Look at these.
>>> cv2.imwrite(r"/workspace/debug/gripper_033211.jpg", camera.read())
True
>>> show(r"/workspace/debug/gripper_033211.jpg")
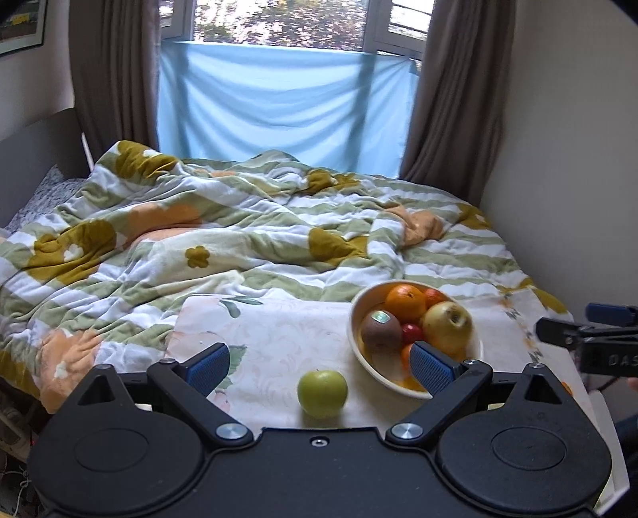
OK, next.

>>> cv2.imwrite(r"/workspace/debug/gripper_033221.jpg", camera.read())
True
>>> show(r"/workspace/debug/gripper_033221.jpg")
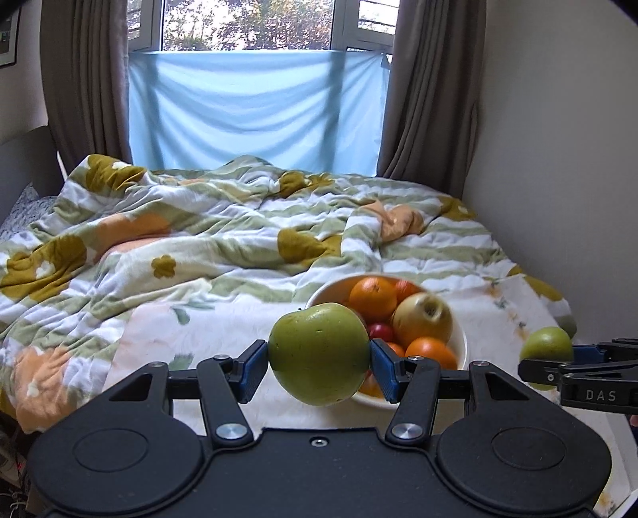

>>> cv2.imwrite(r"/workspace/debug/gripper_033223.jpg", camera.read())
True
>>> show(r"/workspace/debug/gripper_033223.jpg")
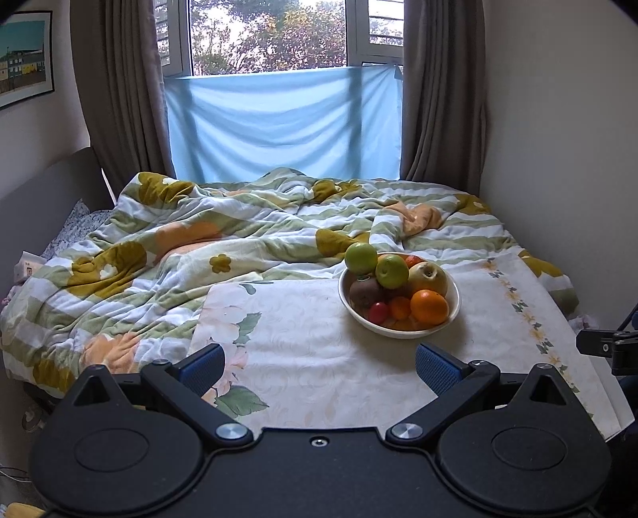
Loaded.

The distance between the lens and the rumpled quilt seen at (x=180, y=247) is 90.5 centimeters.
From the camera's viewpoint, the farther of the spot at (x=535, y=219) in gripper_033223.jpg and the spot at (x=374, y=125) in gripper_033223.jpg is the spot at (x=374, y=125) in gripper_033223.jpg.
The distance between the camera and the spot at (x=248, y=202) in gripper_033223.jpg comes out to 104.4 centimeters.
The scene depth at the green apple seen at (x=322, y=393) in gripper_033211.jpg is 28.2 centimeters.
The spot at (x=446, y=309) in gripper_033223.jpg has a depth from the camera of 38.9 centimeters.
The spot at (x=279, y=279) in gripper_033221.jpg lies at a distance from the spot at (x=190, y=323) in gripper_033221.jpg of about 37.5 centimeters.
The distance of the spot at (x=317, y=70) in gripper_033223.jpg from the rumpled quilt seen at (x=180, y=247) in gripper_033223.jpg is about 113.1 centimeters.
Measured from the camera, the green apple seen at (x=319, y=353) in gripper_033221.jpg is 12.8 centimeters away.
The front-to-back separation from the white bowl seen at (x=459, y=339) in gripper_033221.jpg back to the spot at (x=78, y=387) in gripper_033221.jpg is 8.4 centimeters.
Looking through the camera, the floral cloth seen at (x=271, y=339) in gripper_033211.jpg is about 37.6 centimeters away.
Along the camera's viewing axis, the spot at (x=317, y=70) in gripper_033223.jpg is 126.7 centimeters out.
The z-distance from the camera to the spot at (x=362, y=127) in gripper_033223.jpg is 147.3 centimeters.
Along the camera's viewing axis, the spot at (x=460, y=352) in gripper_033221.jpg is 30.8 centimeters out.
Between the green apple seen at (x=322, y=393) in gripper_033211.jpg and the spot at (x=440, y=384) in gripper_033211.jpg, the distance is 19.5 centimeters.
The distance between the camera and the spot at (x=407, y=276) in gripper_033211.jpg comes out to 81.0 centimeters.
